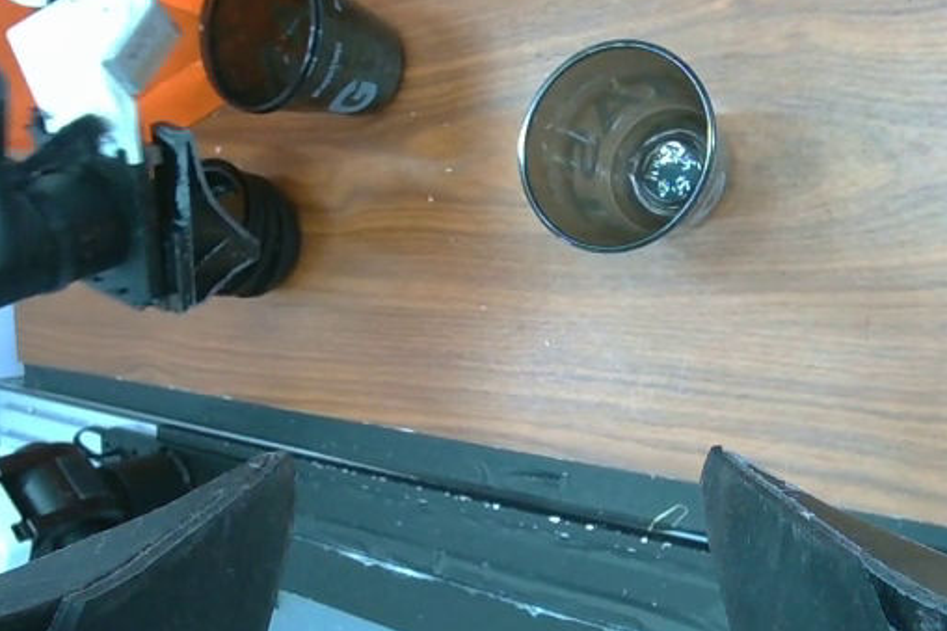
Input: Is the target, the dark cup at (291, 43), left or right of where the fingers are?
Output: left
Input: In the approach direction, what's the distance between the fingertips and the dark cup at (291, 43)? Answer in cm. Digits only.
Output: 36.3
